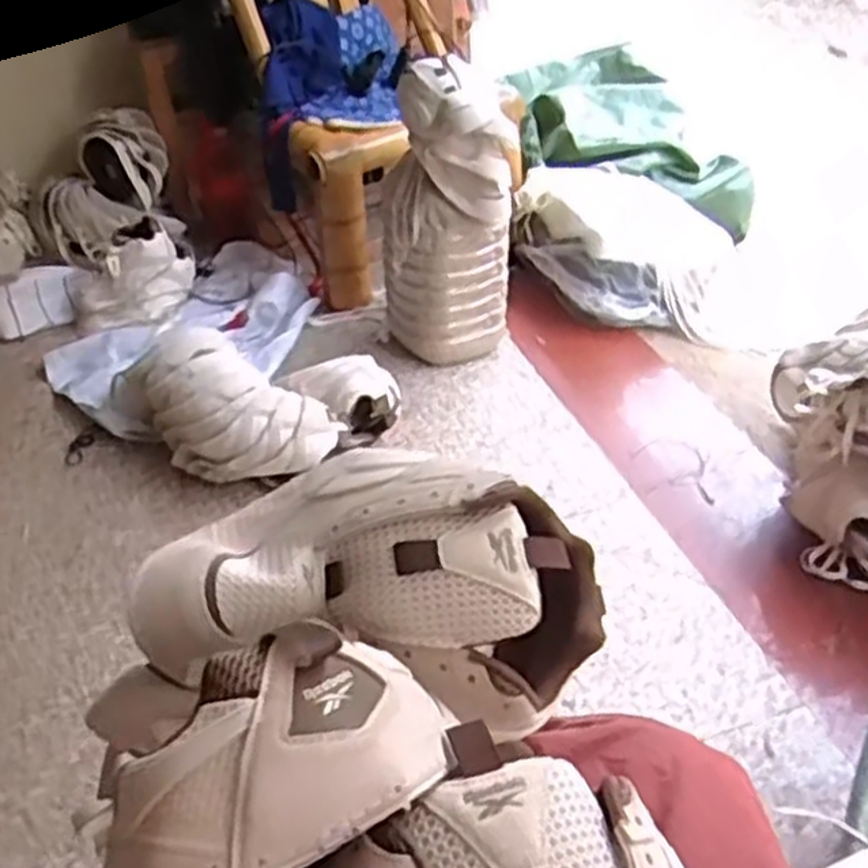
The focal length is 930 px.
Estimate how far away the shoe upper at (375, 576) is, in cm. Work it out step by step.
Endpoints: (141, 563), (603, 642)
Real span ≈ 22.1 cm
Span in the image = √((603 − 141)² + (642 − 563)²) = 469 px
Depth = focal length × real span ÷ span in the image = 930 × 22.1 ÷ 469 = 43.8 cm
